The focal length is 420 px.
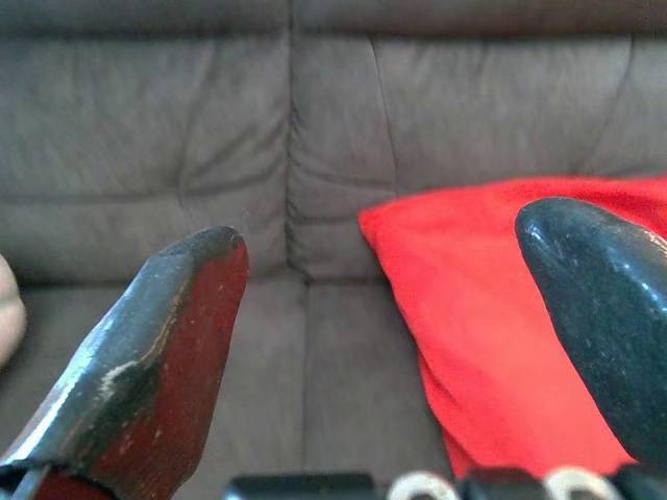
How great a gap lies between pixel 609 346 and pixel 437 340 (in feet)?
1.088

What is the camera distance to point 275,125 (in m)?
0.533

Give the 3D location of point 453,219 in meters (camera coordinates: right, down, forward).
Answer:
(0.142, -0.024, 0.492)

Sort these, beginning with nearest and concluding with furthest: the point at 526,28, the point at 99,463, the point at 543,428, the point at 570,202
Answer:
the point at 99,463
the point at 570,202
the point at 543,428
the point at 526,28

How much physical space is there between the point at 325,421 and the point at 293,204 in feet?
0.915

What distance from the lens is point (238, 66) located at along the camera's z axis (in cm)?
51.0

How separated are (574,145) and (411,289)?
29.4 centimetres

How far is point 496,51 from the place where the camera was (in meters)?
0.506

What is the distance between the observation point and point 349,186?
0.546m

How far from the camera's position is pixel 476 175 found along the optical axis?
53.1 cm

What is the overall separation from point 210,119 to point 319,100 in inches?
5.40

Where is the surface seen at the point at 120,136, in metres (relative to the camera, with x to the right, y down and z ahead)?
(-0.257, -0.124, 0.505)

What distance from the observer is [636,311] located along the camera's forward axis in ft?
0.206

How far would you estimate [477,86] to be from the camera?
509mm

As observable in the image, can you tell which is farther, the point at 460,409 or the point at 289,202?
the point at 289,202

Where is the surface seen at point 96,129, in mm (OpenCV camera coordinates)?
(-283, -131, 499)

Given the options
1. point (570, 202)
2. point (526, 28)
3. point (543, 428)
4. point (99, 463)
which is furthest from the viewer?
point (526, 28)

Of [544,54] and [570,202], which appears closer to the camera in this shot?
[570,202]

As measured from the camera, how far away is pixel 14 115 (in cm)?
48.7

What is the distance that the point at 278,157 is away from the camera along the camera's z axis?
546mm

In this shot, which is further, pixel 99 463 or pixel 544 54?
pixel 544 54

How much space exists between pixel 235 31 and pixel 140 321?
519 millimetres

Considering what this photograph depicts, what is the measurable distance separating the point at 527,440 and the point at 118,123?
52.9cm
